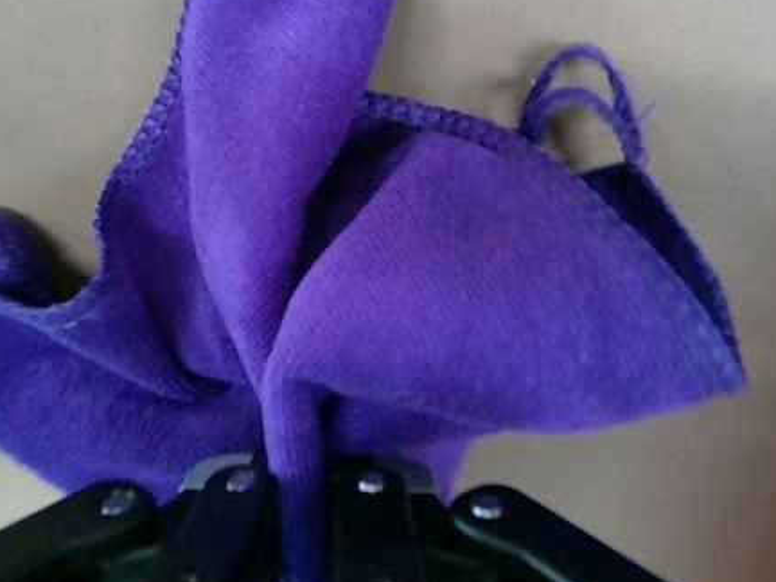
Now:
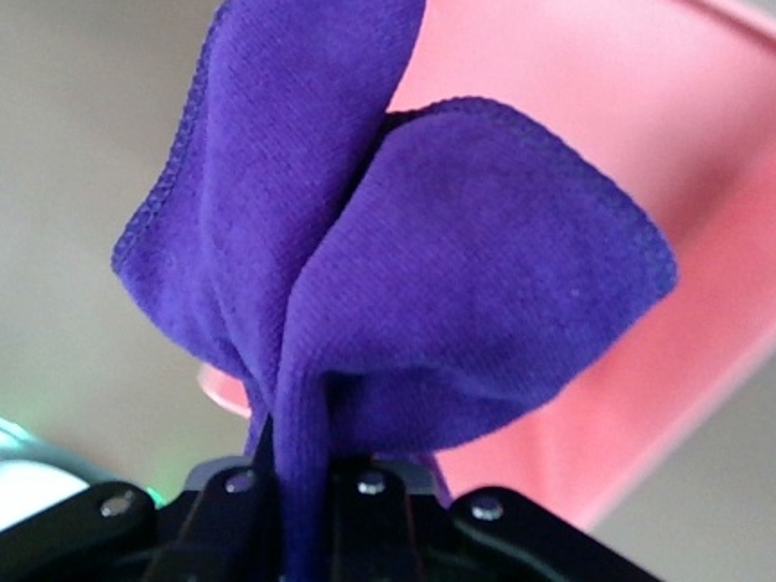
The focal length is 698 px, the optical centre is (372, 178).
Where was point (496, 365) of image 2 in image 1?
moved
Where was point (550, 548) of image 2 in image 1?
on the gripper
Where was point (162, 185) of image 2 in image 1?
moved
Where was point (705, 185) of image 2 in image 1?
out of view
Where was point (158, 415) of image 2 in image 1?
out of view
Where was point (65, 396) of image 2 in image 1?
out of view
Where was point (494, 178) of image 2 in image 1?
moved
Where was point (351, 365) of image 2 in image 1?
moved
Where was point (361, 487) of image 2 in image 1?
on the gripper
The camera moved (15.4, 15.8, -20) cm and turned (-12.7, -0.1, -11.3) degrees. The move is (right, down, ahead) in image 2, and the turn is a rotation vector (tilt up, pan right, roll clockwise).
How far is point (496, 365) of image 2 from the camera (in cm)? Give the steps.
Same point in image 1: it moved, so can't triangulate
Depth by eye ≈ 12.1 cm
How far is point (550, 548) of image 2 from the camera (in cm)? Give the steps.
Same point in image 1: it moves with the camera, so can't triangulate
Depth by eye ≈ 9.9 cm
